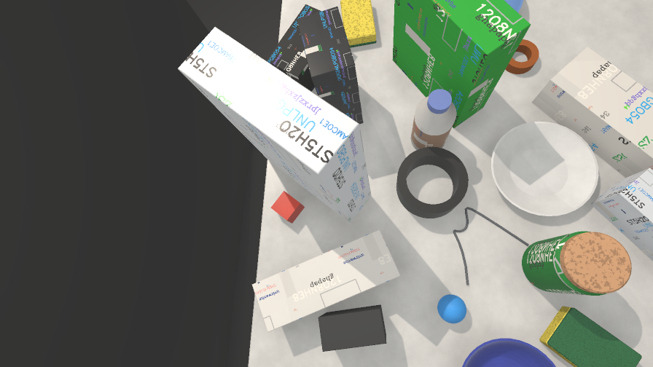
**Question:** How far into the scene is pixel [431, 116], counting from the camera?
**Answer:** 501 millimeters

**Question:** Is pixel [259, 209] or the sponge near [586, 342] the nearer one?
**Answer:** the sponge near [586, 342]

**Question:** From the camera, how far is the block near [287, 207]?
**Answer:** 587 millimeters

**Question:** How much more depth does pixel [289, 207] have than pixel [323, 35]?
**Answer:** 105 millimeters

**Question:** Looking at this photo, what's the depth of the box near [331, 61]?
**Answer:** 470 millimeters

